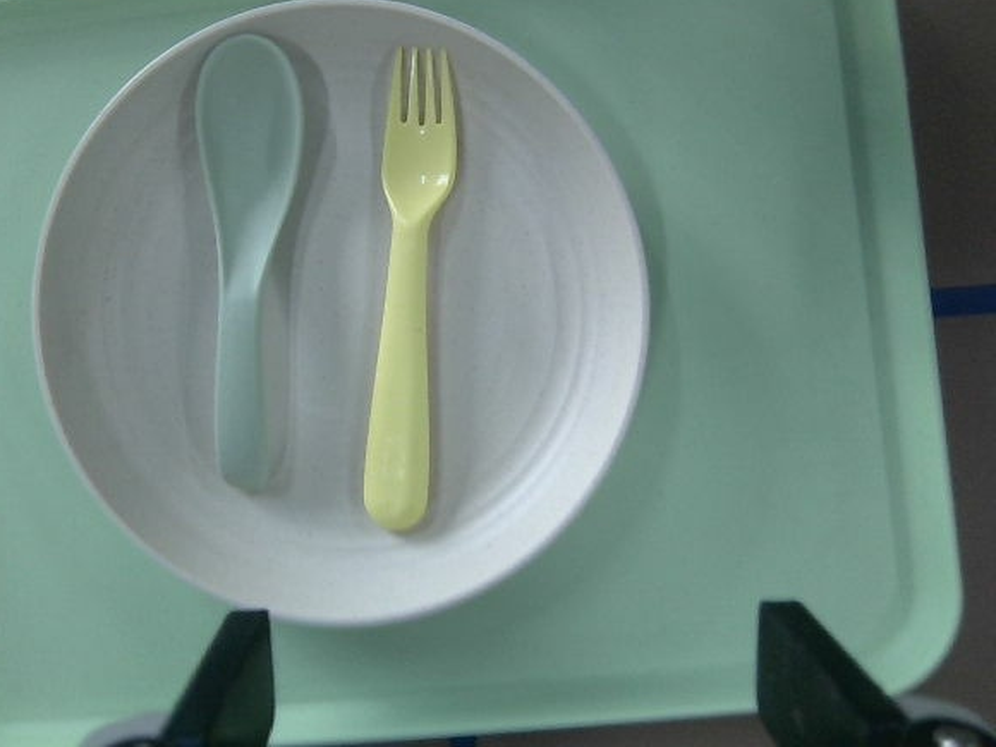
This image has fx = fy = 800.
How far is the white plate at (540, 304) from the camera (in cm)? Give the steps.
Actual size ≈ 19.5 cm
Edges: (36, 310), (646, 310)
Size in the image = 646 - 36 = 610 px
Depth = focal length · actual size / size in the image = 800 · 19.5 / 610 = 25.6 cm
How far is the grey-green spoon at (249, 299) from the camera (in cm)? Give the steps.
Actual size ≈ 15.3 cm
Edges: (249, 35), (249, 491)
Size in the image = 491 - 35 = 456 px
Depth = focal length · actual size / size in the image = 800 · 15.3 / 456 = 26.8 cm
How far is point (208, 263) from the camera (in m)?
0.278
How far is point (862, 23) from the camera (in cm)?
27.0
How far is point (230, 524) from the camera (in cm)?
27.1
